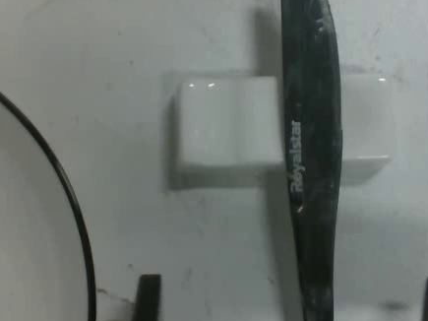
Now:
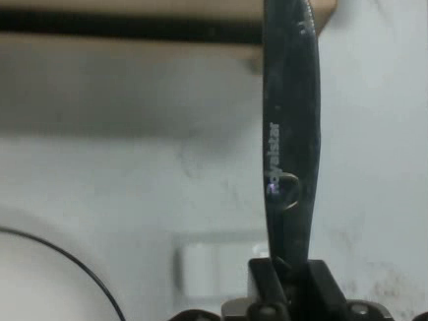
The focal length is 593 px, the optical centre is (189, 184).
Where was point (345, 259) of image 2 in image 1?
out of view
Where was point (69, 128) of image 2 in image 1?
out of view
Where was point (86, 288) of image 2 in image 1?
[18, 155]
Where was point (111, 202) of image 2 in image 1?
[66, 20]
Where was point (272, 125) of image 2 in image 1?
moved
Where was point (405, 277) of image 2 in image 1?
out of view
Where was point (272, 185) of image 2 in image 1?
moved
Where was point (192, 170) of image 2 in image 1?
out of view
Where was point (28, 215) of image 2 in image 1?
out of view
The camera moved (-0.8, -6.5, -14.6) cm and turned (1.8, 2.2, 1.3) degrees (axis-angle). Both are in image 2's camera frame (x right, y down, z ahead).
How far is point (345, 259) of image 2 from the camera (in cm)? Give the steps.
Match in image 1: out of view, so can't triangulate
Depth ~ 37.1 cm
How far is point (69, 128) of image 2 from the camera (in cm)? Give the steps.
Match in image 1: out of view, so can't triangulate
Depth ~ 37.9 cm
